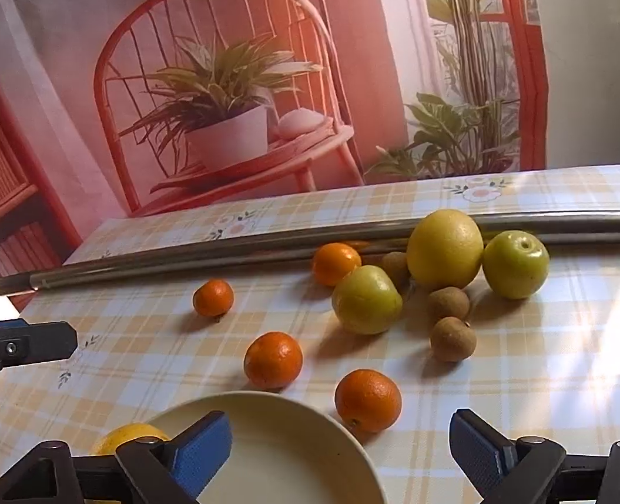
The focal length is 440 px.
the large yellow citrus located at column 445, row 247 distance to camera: 0.284 metres.
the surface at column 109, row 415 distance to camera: 0.306 metres.
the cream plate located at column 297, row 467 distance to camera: 0.221 metres.
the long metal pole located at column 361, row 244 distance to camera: 0.363 metres.
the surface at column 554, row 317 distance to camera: 0.259 metres.
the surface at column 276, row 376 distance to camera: 0.271 metres.
